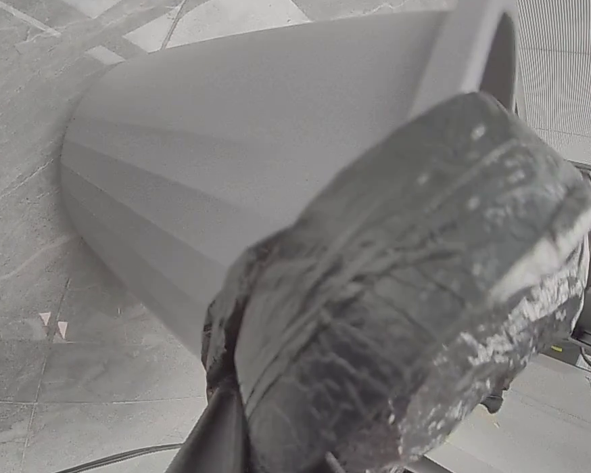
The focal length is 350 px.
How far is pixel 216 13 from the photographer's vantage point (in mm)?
268

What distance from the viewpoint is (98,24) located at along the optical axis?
201mm

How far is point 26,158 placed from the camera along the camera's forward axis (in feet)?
0.65

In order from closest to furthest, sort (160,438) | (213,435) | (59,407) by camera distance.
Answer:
(213,435)
(59,407)
(160,438)

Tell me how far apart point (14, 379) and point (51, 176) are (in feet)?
0.59

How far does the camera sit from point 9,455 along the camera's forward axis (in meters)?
0.23

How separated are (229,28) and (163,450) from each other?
491mm

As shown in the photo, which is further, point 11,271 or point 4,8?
point 11,271

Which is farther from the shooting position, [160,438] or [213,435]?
[160,438]

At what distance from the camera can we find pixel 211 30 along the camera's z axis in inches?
10.68

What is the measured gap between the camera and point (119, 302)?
11.46 inches

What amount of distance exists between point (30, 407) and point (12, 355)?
0.196 feet

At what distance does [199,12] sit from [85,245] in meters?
0.22

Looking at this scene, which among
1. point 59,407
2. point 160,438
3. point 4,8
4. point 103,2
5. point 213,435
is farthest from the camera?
point 160,438

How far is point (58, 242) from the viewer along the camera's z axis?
234 millimetres

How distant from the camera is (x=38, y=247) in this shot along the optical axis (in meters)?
0.22

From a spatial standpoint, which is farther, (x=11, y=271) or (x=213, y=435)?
(x=11, y=271)

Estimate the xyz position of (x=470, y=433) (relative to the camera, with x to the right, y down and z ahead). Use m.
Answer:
(0.811, 0.901, 1.431)

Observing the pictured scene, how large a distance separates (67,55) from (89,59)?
17 mm

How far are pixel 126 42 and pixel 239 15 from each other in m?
0.12

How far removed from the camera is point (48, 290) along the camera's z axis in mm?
237

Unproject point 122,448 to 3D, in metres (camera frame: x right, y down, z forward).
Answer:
(-0.189, 0.248, 0.338)

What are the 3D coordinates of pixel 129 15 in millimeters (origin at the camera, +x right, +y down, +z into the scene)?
(-124, -169, 215)
